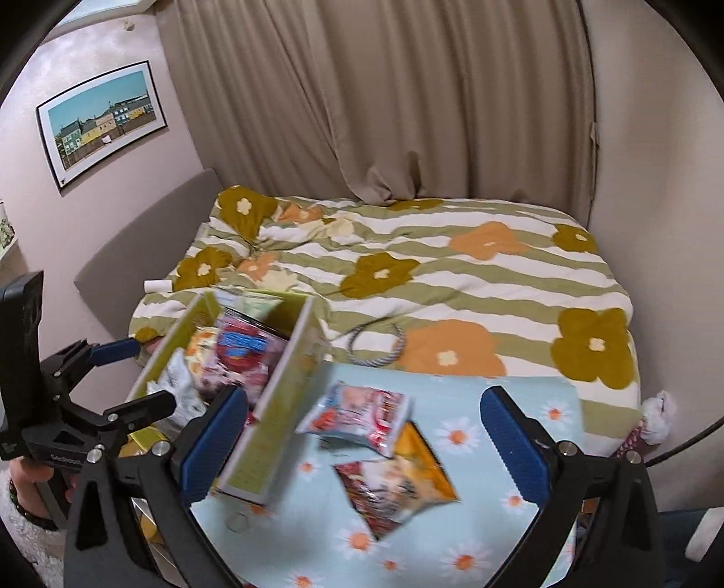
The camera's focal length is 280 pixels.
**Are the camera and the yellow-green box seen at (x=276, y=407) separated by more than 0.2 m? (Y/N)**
Y

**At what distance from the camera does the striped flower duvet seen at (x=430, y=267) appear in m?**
0.851

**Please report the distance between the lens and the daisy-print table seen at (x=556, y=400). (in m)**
0.327

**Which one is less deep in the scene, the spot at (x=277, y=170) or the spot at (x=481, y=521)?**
spot at (x=481, y=521)

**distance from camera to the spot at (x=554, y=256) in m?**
0.784

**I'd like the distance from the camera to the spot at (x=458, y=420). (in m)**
0.352

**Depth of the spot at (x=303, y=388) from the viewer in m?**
0.396

